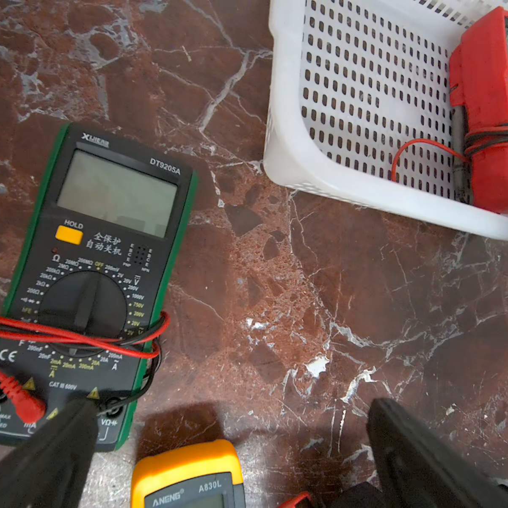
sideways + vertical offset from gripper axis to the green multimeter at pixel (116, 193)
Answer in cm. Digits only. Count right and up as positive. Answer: -7.0, 4.0
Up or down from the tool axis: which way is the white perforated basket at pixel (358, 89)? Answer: up
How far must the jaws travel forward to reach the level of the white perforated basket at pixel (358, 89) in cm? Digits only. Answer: 23.5
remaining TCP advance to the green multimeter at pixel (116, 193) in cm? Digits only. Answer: 10.9
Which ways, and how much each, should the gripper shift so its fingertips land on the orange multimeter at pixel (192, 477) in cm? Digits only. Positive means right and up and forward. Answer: -2.3, -10.4, 3.4
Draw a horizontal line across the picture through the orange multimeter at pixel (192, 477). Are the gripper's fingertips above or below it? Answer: above
